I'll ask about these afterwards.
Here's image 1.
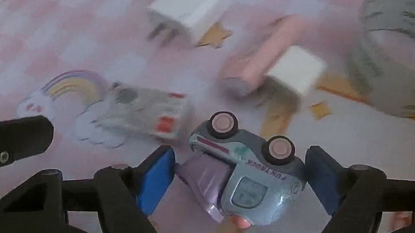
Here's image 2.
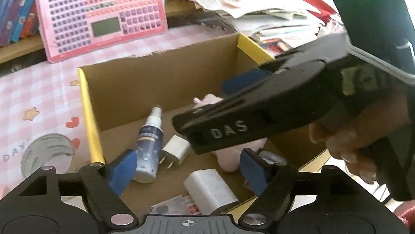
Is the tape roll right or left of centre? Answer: left
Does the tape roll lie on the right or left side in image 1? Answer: right
